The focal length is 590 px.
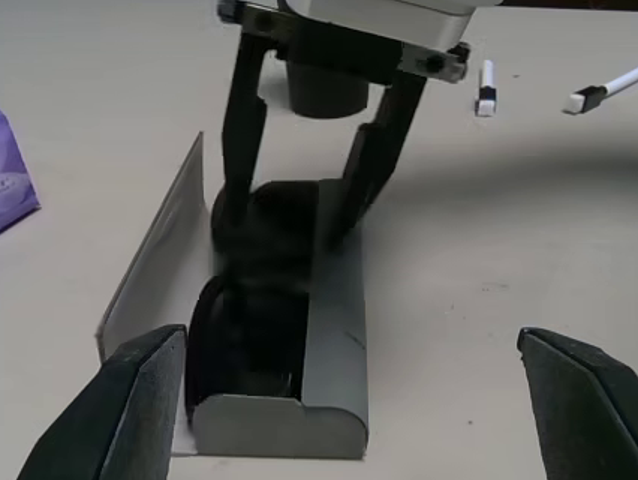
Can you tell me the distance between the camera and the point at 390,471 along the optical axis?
0.607 feet

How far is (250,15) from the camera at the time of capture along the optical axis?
214mm

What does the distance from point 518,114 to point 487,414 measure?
28.9 cm

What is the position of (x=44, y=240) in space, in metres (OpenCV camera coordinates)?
(-0.151, 0.001, 0.317)

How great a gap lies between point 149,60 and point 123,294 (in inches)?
18.74

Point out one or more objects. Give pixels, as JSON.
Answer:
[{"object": "open grey glasses case", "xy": [333, 351]}]

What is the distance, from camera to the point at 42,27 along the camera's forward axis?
774 millimetres

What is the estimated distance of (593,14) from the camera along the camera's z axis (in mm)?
665

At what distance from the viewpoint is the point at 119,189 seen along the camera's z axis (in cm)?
36.5

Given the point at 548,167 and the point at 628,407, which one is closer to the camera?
the point at 628,407

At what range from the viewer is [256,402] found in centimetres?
18.1

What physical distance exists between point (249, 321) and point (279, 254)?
4.1 cm

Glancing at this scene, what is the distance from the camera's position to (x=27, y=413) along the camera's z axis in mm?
212

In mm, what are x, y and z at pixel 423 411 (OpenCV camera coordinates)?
(37, 61, 206)

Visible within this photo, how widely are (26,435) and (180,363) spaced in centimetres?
12.4

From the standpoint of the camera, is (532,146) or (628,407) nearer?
(628,407)

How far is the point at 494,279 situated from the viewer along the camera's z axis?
0.884 ft

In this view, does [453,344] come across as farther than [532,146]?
No
